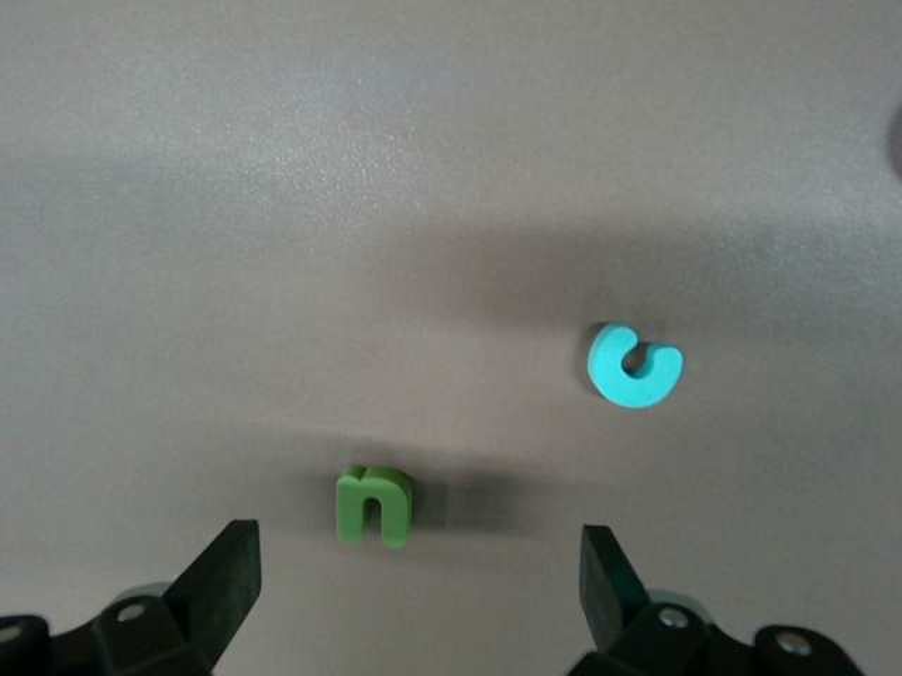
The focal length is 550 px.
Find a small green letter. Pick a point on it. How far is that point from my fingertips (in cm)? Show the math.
Where the fingertips would meet: pixel (421, 550), depth ≈ 16.4 cm
Small green letter: pixel (361, 485), depth ≈ 17.3 cm
Forward = object depth - fingertip depth = 17.3 - 16.4 = 0.9 cm
Right of the fingertips ≈ -1.9 cm
Down from the fingertips ≈ -1.7 cm
Straight-line distance = sqrt(forward^2 + right^2 + down^2) = sqrt(0.9^2 + (-1.9)^2 + (-1.7)^2) = 2.7 cm
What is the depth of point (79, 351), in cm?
17.6
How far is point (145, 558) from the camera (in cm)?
19.3
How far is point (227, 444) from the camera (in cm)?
18.0
